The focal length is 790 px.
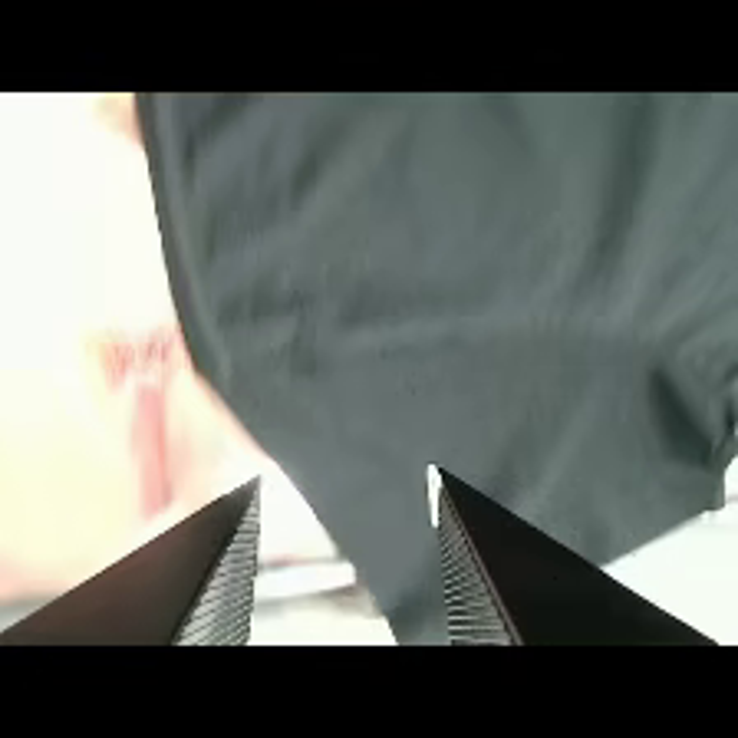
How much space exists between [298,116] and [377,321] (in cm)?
7.8

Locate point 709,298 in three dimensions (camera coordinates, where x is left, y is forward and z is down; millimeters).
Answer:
(-151, 327, -35)

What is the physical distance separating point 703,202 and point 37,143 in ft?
0.77

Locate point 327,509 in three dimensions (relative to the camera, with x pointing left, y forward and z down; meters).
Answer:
(0.007, 0.325, 0.052)

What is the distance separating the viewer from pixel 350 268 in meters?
0.27

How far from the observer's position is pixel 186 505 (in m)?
0.30

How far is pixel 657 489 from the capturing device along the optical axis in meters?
0.38

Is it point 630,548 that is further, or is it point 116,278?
point 630,548

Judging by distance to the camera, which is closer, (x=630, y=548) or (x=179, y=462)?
(x=179, y=462)

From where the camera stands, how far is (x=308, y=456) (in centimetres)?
30.6

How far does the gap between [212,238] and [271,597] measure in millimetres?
170

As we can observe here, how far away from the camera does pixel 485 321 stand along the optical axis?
0.971 feet

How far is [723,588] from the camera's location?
17.90 inches

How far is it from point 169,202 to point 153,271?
23 millimetres

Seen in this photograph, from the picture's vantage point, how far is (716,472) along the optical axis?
39.3 centimetres

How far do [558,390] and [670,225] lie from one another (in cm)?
7.7

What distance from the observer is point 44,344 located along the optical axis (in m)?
0.25

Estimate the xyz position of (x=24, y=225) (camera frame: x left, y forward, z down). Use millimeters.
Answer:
(92, 227, -45)

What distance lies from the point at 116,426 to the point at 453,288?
127 mm

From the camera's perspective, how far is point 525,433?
1.099 ft

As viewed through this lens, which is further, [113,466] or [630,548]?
[630,548]
